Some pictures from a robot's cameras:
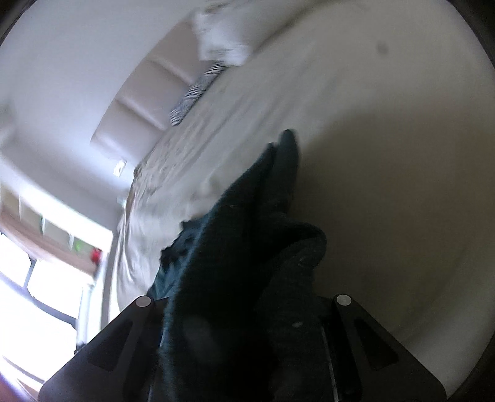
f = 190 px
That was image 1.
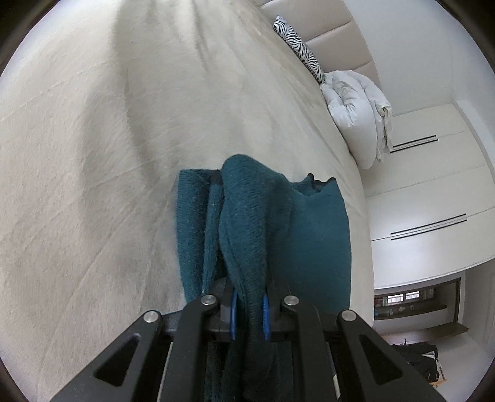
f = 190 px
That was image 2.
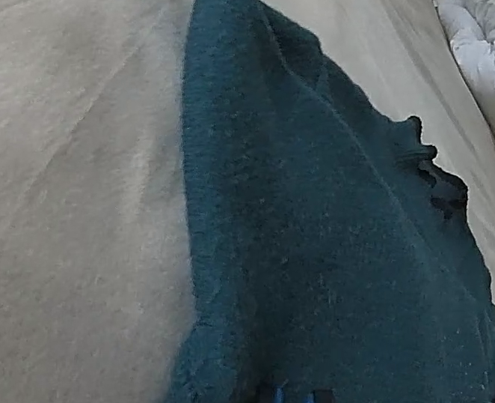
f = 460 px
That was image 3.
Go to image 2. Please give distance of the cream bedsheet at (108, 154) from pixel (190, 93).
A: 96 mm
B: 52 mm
A

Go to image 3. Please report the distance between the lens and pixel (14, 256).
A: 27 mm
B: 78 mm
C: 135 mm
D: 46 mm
B

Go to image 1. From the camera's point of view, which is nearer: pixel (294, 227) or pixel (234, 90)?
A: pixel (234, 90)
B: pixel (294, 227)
B

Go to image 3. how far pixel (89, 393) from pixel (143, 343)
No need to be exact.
18 mm.

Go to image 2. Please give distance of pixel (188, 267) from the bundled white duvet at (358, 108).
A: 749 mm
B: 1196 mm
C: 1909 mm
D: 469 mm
B

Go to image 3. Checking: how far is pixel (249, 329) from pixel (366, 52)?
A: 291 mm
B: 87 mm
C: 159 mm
A

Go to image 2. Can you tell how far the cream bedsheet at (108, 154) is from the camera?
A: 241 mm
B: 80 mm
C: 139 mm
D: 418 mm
B

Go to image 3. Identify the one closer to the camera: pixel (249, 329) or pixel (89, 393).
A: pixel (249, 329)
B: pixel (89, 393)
B

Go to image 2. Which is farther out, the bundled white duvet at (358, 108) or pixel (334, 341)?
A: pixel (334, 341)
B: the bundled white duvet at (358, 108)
B

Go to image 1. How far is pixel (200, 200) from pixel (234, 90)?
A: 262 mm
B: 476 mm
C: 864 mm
B

